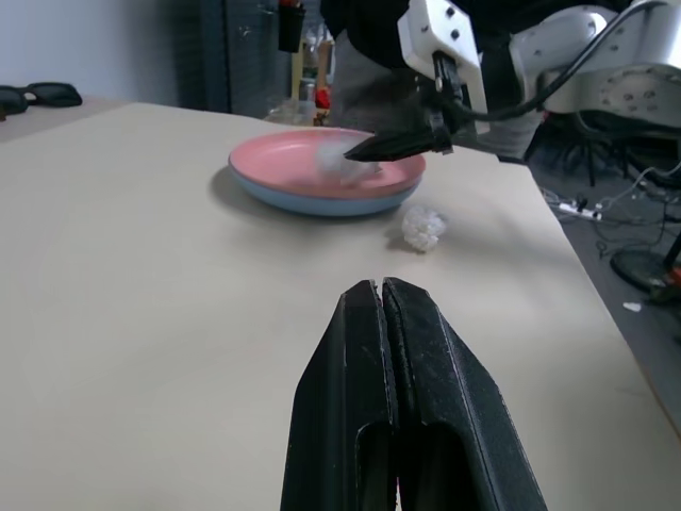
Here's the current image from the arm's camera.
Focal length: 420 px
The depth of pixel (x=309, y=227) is 350 millimeters.
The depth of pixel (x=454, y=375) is 65 millimeters.
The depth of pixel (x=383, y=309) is 81 millimeters.
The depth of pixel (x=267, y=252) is 311 millimeters.
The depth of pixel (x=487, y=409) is 62 millimeters.
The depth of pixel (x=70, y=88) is 642 millimeters.
